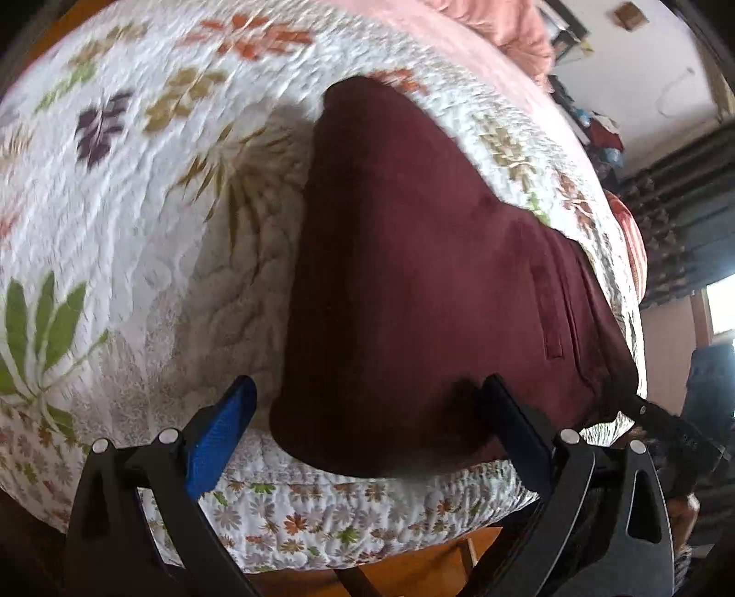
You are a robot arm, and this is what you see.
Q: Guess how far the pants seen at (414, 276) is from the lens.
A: 108 mm
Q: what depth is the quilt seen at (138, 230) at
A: 120 mm
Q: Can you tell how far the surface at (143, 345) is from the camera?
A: 111 mm
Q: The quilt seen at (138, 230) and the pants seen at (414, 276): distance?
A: 157 mm
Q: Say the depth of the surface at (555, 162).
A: 448 mm
